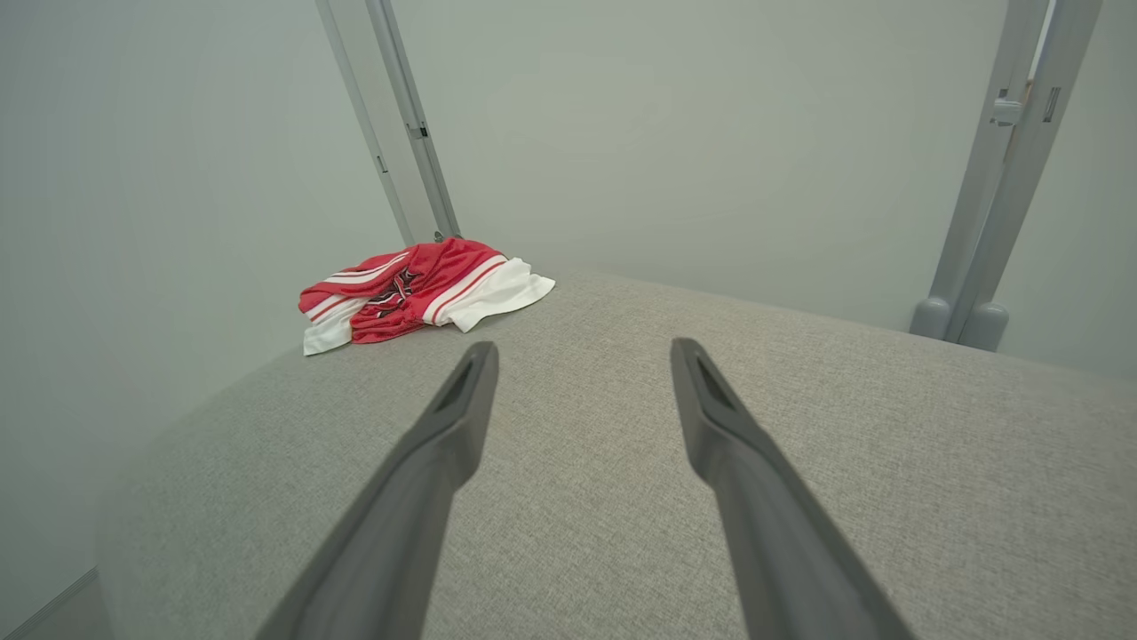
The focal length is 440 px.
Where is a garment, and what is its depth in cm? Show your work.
Location: (440, 283)
Edge pixels: (299, 308), (534, 273)
Size in the image = √((534 − 299)² + (308 − 273)²) = 238 px
Real size ≈ 24.1 cm
Distance = focal length × real size / size in the image = 440 × 24.1 / 238 = 44.6 cm
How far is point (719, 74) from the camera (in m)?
0.570
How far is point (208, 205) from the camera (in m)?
0.644
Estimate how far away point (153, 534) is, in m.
0.295
